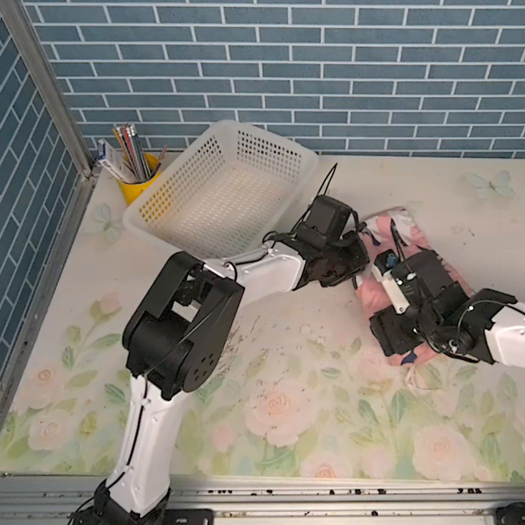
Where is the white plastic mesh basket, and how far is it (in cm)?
(235, 192), 116.8 cm
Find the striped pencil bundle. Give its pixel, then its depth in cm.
(141, 167), 107.0 cm
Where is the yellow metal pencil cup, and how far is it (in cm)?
(131, 194), 105.9 cm
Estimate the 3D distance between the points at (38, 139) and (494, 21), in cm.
93.0
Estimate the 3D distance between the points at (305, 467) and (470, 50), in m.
0.809
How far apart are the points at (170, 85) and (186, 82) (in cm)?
4.2
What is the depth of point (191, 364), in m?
0.543
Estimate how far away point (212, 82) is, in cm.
109.2
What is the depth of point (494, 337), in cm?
59.7
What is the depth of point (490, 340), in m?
0.602
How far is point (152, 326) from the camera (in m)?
0.568
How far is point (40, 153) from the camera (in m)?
1.081
